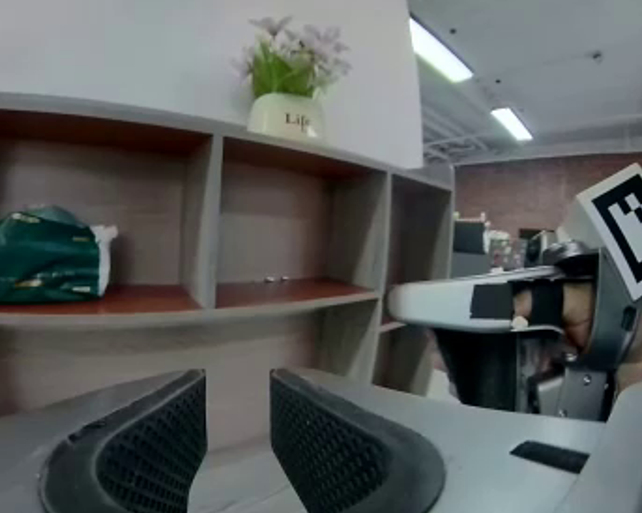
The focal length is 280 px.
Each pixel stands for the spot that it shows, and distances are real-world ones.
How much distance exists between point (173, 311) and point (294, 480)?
242mm

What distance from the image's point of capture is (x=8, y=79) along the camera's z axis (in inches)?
7.06

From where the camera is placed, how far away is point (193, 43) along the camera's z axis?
0.350 m

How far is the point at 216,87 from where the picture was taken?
15.25 inches

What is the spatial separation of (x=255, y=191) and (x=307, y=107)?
0.164 meters

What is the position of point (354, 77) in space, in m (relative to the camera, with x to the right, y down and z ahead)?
(0.096, -0.399, 0.592)

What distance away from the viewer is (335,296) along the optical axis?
442 mm

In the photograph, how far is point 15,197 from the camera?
0.719ft

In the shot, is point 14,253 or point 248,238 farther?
point 248,238

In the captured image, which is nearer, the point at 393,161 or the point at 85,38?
the point at 85,38

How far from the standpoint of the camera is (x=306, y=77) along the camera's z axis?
0.349m

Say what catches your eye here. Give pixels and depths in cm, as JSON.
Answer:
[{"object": "tissue pack", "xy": [30, 257], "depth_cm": 18.0}]

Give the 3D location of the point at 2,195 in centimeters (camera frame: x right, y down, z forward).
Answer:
(-39.4, -7.3, 20.6)

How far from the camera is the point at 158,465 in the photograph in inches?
2.62

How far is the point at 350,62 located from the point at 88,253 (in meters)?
0.650

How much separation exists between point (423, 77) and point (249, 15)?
9.480 ft

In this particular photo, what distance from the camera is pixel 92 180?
0.289 meters

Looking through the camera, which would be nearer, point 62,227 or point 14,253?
point 14,253
